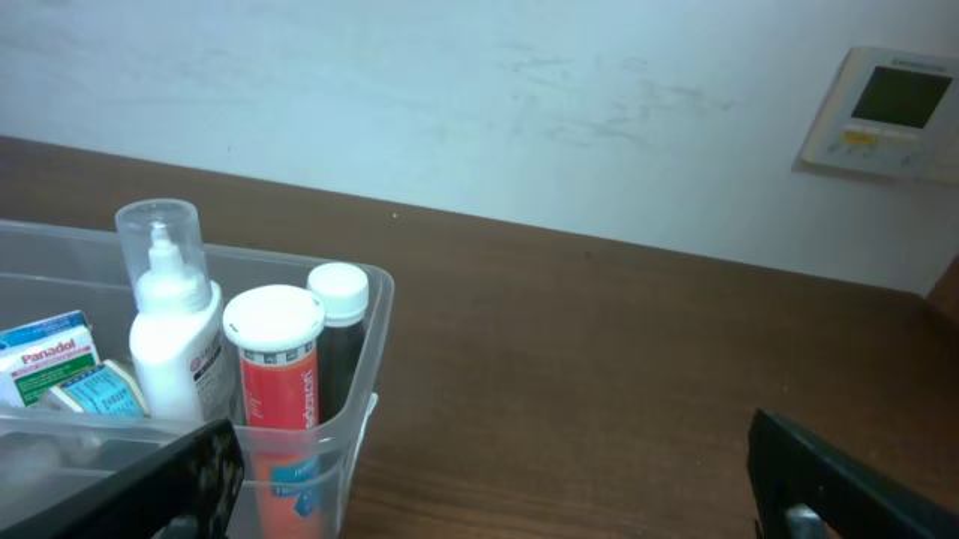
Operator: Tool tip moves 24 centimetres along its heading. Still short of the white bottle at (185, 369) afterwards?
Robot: no
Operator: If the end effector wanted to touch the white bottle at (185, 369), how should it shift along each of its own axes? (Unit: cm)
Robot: The fingertips will meet the white bottle at (185, 369) after a gripper-frame move of 12.9 centimetres to the left, 5.8 centimetres down and 10.2 centimetres forward.
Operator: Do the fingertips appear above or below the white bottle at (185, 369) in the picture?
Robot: In the picture, the fingertips are below the white bottle at (185, 369).
